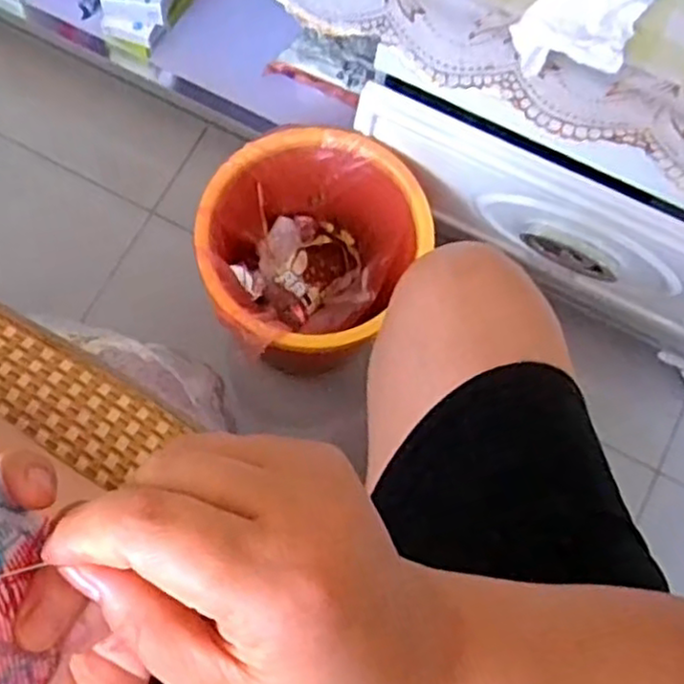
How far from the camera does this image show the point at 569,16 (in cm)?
56.9

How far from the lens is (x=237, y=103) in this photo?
1004mm

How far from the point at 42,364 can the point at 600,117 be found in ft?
1.713

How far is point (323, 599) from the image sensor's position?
17.0 centimetres

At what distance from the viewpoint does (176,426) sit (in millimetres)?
564

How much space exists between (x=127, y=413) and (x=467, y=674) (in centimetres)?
39.4

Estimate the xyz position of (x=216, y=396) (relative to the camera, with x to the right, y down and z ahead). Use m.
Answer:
(-0.149, 0.065, 0.815)

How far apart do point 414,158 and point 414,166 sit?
1.3cm

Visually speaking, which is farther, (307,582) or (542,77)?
(542,77)

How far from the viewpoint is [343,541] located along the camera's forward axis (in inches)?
7.34

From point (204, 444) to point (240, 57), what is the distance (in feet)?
2.905

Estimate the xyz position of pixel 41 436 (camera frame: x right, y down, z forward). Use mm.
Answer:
(-239, 75, 533)

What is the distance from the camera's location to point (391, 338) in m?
0.554

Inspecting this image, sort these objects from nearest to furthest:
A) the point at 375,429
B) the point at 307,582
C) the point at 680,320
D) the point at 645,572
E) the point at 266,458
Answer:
the point at 307,582
the point at 266,458
the point at 645,572
the point at 375,429
the point at 680,320

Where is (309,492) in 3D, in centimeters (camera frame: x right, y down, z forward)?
(-1.0, 4.2, 19.4)

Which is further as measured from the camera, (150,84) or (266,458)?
(150,84)

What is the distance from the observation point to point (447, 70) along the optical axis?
659 millimetres

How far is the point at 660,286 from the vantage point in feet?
2.715

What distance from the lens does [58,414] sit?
0.540 meters

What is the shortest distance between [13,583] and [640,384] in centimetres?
104.5

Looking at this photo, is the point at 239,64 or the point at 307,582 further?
the point at 239,64

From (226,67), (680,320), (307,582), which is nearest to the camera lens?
(307,582)

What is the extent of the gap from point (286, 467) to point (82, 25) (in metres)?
0.998
